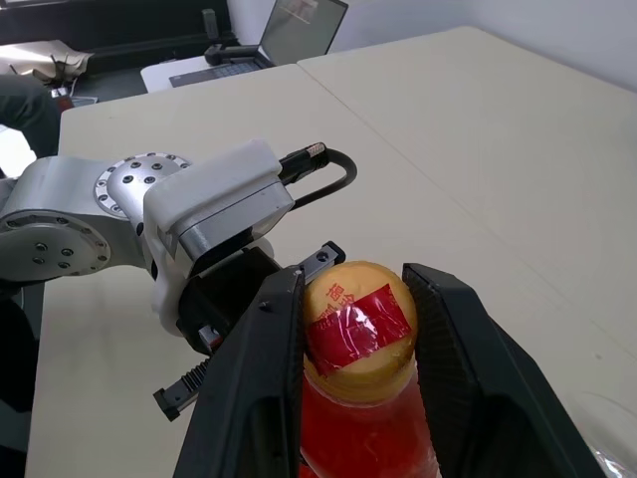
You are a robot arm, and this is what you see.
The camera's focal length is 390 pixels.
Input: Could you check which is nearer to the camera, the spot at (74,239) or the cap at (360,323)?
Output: The cap at (360,323).
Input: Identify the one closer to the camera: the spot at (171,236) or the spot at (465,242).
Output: The spot at (171,236).
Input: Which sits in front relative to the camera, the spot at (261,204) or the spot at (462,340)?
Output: The spot at (462,340).
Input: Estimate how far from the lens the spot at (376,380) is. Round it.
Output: ~0.08 meters.
